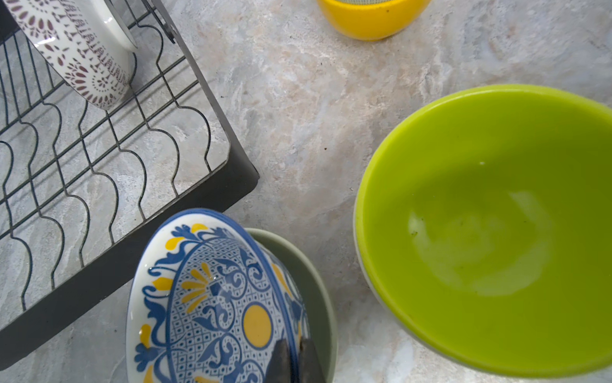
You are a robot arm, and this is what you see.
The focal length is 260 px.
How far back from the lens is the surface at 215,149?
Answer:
The distance between the lens and the surface at 215,149 is 250 mm.
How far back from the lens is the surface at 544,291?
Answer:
The distance between the lens and the surface at 544,291 is 128 mm.
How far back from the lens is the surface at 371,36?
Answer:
The distance between the lens and the surface at 371,36 is 227 mm.
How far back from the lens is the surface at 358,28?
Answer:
The distance between the lens and the surface at 358,28 is 219 mm.
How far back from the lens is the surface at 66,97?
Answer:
The distance between the lens and the surface at 66,97 is 310 mm.
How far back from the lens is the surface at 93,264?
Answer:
The distance between the lens and the surface at 93,264 is 173 mm.
